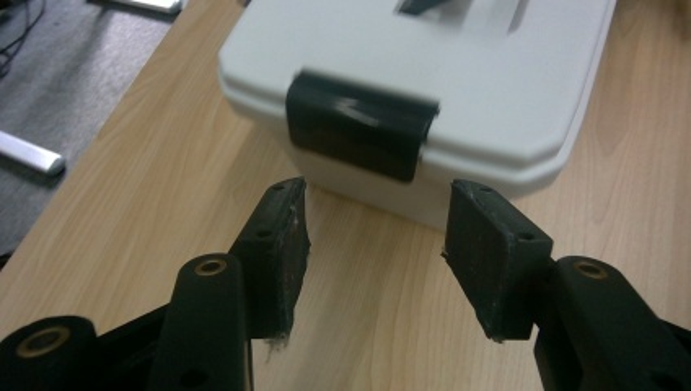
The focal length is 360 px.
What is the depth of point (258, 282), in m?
0.078
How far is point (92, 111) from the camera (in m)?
1.297
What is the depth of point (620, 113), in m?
0.290
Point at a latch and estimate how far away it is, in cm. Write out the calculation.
Location: (364, 123)
Edges: (286, 98), (421, 143)
Span in pixels = sqrt((421 - 286)^2 + (143 - 98)^2) = 142 px
Actual span: about 7.0 cm
Depth = focal length * actual span / span in pixels = 360 * 7.0 / 142 = 17.7 cm
